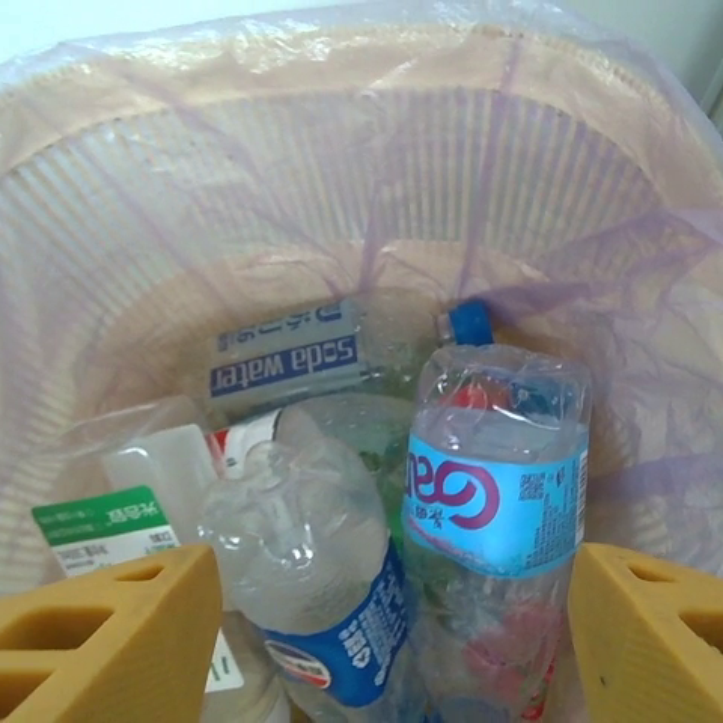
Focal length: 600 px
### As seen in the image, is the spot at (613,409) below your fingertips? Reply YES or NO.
NO

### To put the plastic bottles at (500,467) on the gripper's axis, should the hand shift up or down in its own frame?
down

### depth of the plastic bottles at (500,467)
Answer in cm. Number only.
18

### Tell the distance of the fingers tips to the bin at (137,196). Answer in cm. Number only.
19

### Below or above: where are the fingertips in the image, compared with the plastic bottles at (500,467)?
below

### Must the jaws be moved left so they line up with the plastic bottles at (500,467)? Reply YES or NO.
NO

